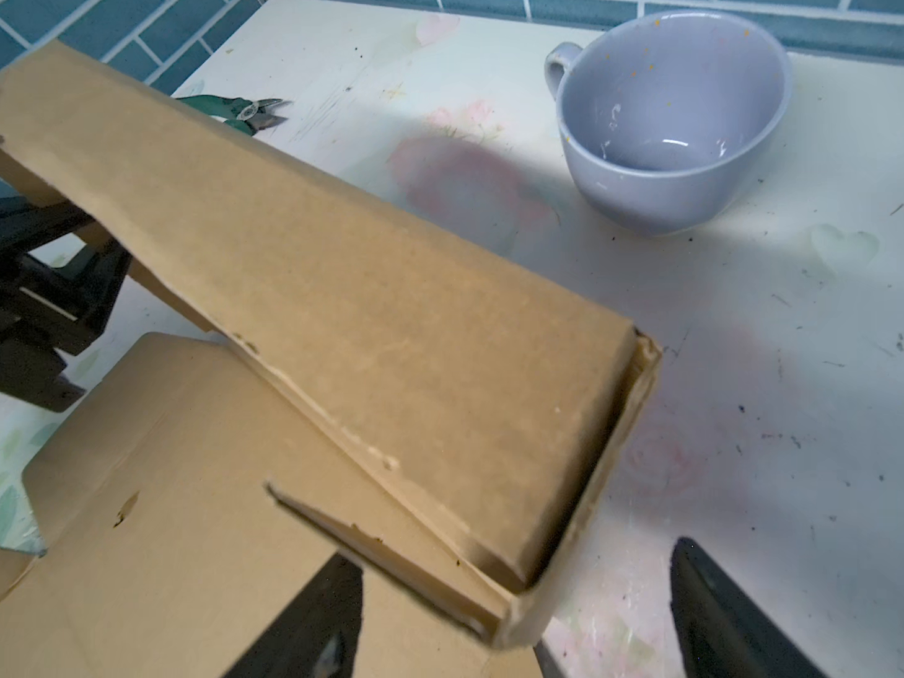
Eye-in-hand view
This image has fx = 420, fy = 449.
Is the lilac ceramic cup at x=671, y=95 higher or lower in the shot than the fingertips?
The lilac ceramic cup at x=671, y=95 is higher in the shot.
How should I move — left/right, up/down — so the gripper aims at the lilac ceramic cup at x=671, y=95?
For a straight-on approach to the lilac ceramic cup at x=671, y=95, shift the end effector 107 millimeters right and 88 millimeters up.
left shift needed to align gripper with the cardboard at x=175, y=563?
yes
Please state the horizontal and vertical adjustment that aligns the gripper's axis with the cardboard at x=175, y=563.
Aligning the claw with the cardboard at x=175, y=563 in the tool frame takes 200 millimeters left and 145 millimeters down.
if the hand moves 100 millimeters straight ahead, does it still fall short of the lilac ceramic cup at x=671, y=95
yes
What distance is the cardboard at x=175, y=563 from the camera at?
Along the camera's viewing axis, the cardboard at x=175, y=563 is 250 millimeters out.
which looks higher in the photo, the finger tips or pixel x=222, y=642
In the photo, the finger tips appear higher than pixel x=222, y=642.
